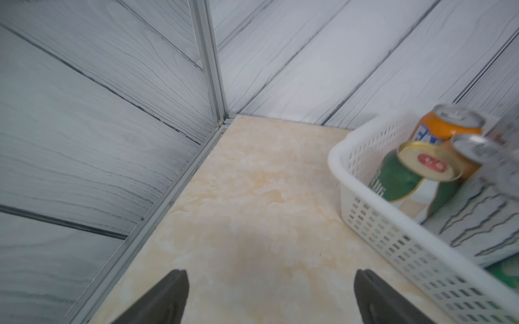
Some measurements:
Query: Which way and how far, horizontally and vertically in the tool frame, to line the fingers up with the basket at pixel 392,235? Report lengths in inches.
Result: Right 5.2 in and down 2.1 in.
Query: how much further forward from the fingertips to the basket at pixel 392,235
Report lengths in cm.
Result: 7.4 cm.
